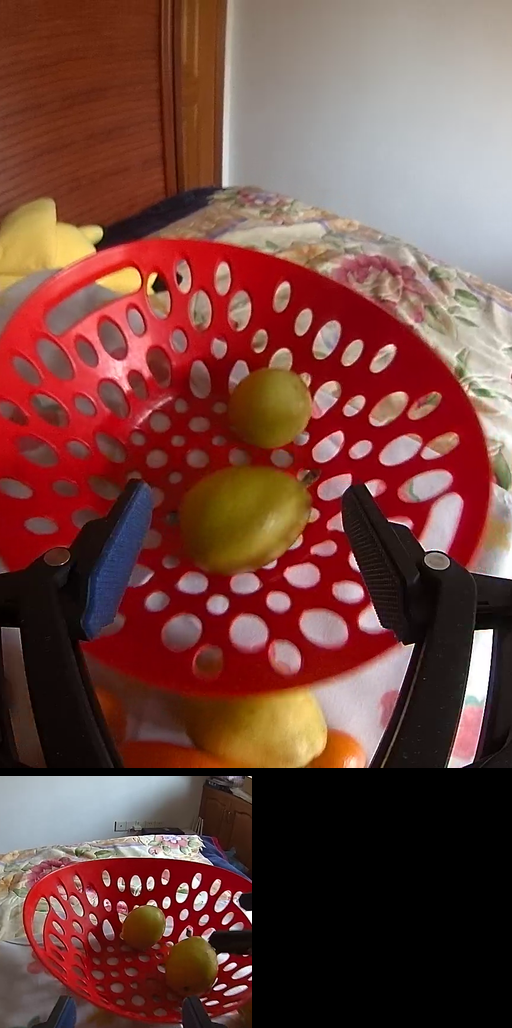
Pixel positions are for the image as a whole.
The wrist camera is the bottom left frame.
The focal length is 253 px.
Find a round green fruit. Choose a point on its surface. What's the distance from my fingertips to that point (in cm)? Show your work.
Where the fingertips would meet: at (129, 1002), depth ≈ 13.1 cm
Round green fruit: at (143, 926), depth ≈ 29.2 cm
Ahead = object depth − fingertip depth = 29.2 − 13.1 = 16.1 cm
Right of the fingertips ≈ 1.6 cm
Down from the fingertips ≈ -4.6 cm
Straight-line distance = √(ahead² + right² + down²) = √(16.1² + 1.6² + (-4.6)²) = 16.8 cm
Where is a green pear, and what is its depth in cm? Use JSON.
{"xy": [192, 966], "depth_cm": 24.1}
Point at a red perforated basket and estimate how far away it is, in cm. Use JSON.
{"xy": [66, 926], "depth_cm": 26.7}
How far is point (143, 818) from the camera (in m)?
1.943
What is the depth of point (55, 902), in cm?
27.2
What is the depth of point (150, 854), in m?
1.135
